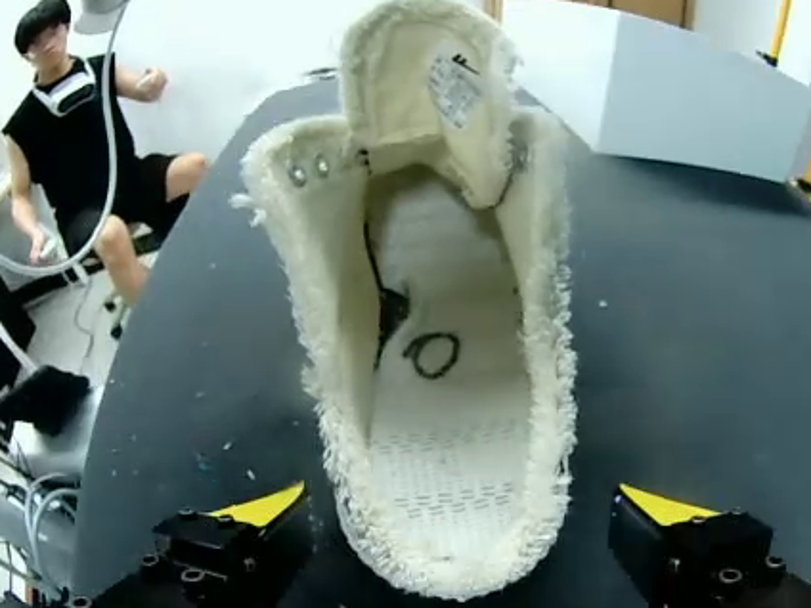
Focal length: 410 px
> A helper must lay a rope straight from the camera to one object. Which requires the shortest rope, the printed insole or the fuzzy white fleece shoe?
the printed insole
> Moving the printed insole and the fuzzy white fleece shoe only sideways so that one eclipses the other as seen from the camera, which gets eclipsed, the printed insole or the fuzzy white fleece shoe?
the fuzzy white fleece shoe
